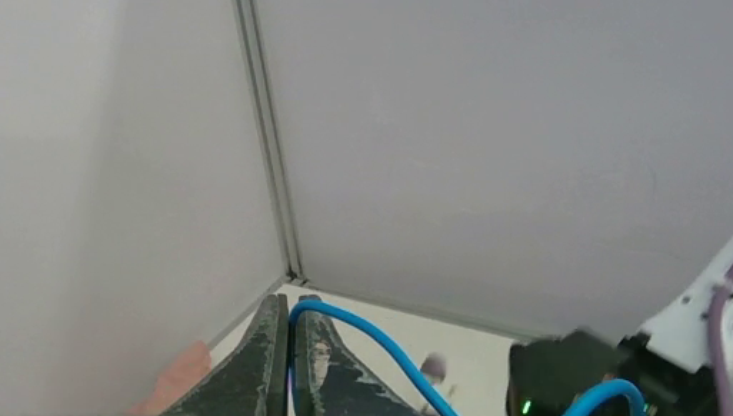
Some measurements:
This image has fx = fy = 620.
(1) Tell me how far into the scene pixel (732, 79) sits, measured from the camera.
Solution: Approx. 75.9 centimetres.
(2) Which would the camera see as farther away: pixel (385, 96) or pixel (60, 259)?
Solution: Pixel (385, 96).
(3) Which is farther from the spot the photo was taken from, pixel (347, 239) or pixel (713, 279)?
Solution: Pixel (347, 239).
